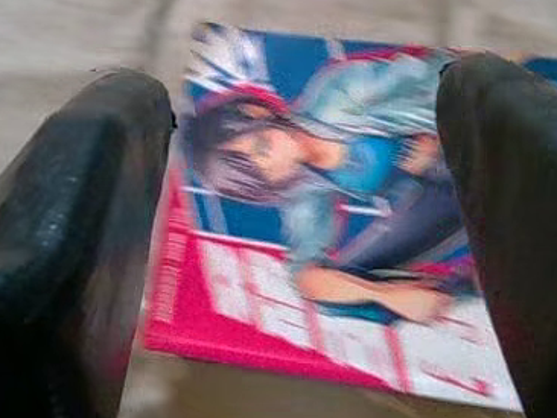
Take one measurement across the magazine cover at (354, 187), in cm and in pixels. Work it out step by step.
True size: about 14.3 cm
Edge pixels: (329, 379), (374, 43)
Size in the image = sqrt((374 - 329)^2 + (379 - 43)^2) = 339 px
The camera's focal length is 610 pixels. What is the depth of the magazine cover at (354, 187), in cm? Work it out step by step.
Distance from the camera = focal length * true size / size in the image = 610 * 14.3 / 339 = 25.7 cm
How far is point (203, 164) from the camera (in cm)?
26.3
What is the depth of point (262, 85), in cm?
26.8
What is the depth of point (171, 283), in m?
0.25
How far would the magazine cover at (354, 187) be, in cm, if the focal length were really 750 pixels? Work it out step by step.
Distance from the camera = focal length * true size / size in the image = 750 * 14.3 / 339 = 31.6 cm
